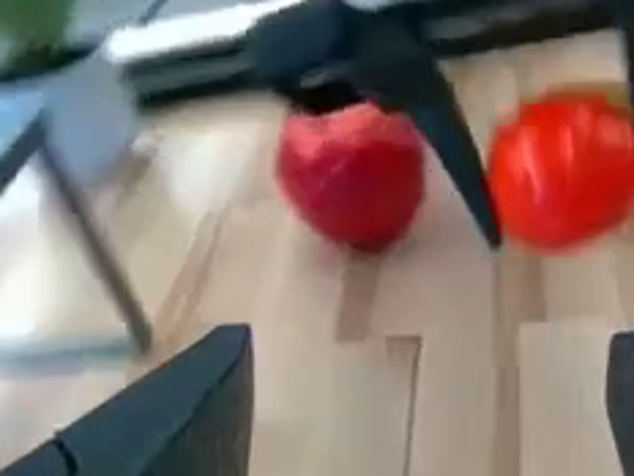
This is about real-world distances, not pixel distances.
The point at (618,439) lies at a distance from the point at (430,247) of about 35.3 centimeters.
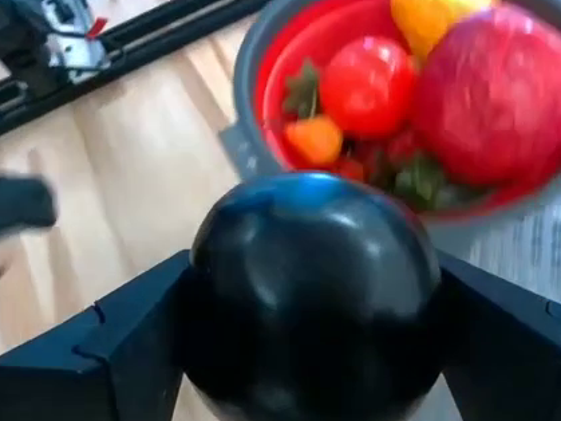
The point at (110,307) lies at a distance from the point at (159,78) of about 53.0 centimeters.
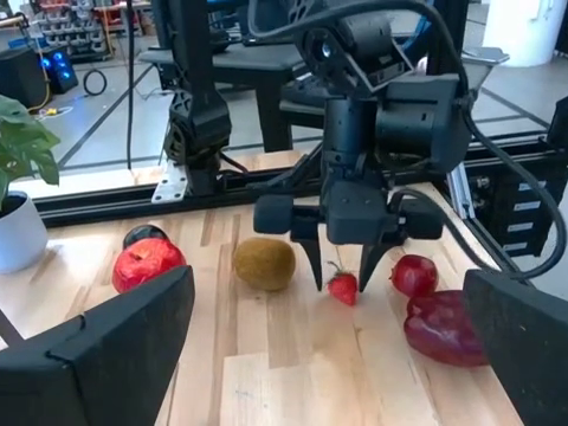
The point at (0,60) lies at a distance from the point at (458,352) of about 458.6 centimeters.
